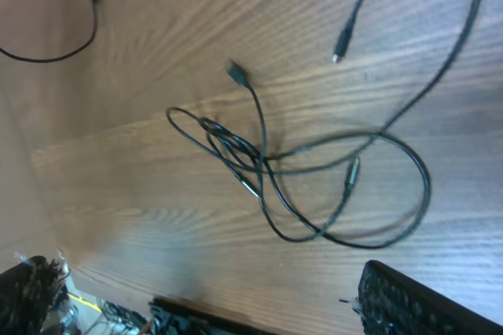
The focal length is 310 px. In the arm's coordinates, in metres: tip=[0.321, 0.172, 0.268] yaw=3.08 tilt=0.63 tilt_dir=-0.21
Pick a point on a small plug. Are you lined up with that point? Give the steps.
Small plug: at (236, 72)
Spot straight below the gripper: (378, 122)
Error right in the picture ≈ -0.162 m
Error up in the picture ≈ 0.041 m
Picture right, in the arm's axes = (cos(yaw), sin(yaw)) = (cos(3.08), sin(3.08)) = (-0.998, 0.062)
Picture up, in the arm's axes = (-sin(yaw), cos(yaw)) = (-0.062, -0.998)
Move = error right × picture right + error up × picture up = -0.162 × (-0.998, 0.062) + 0.041 × (-0.062, -0.998) = (0.159, -0.051) m
Goal = tip + move = (0.321, 0.172) + (0.159, -0.051) = (0.480, 0.121) m
Length of the move = √(0.159² + (-0.051)²) = 0.167 m
Lined up (within 0.02 m)? 0.167 ≥ 0.02, so no
